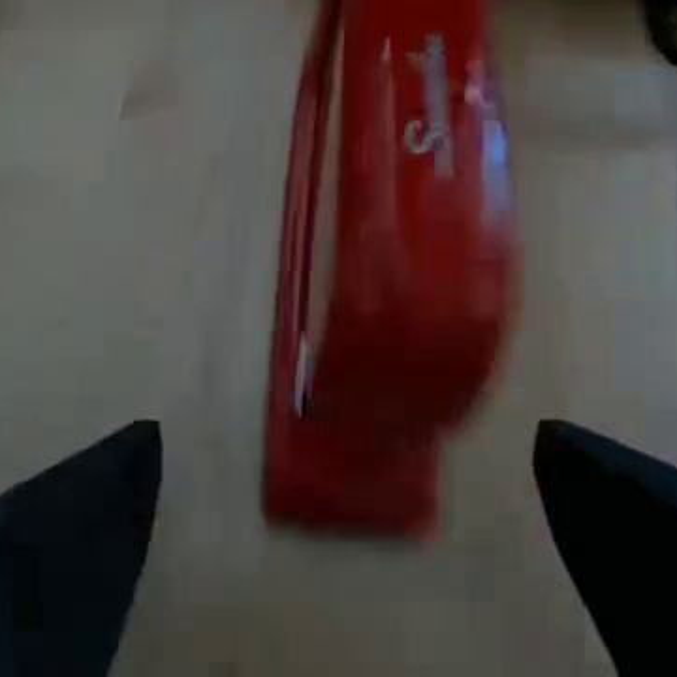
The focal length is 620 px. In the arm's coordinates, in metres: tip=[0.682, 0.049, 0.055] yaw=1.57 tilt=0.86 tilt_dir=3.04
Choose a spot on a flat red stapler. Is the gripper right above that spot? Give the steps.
Flat red stapler: pixel (393, 264)
Going straight down, the gripper lands at: (316, 489)
Offset right in the image ≈ 0.000 m
Offset up in the image ≈ 0.015 m
Image right, in the arm's axes = (cos(yaw), sin(yaw)) = (cos(1.57), sin(1.57)) = (0.001, 1.000)
Image up, in the arm's axes = (-sin(yaw), cos(yaw)) = (-1.000, 0.001)
Move = offset right × image right + offset up × image up = 0.000 × (0.001, 1.000) + 0.015 × (-1.000, 0.001) = (-0.015, 0.000) m
Goal = tip + move = (0.682, 0.049) + (-0.015, 0.000) = (0.667, 0.049) m
Distance to move = √((-0.015)² + 0.000²) = 0.015 m
Lined up (within 0.02 m)? 0.015 < 0.02, so yes
